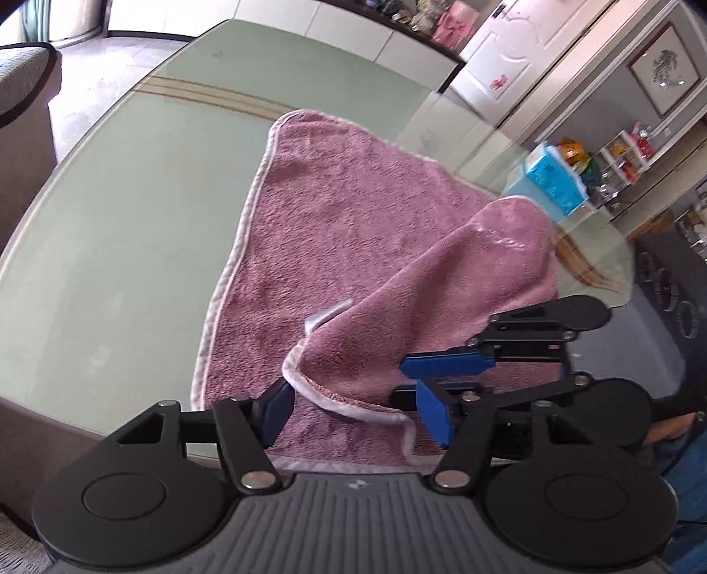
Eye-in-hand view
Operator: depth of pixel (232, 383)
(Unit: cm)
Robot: 17 cm
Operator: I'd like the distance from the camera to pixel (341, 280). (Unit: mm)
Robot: 242 mm
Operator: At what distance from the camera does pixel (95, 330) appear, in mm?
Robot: 145 mm
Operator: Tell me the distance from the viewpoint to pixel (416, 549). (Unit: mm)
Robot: 44 mm
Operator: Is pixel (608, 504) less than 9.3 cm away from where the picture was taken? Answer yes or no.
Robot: yes
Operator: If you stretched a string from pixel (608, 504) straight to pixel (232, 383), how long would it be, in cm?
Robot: 18 cm
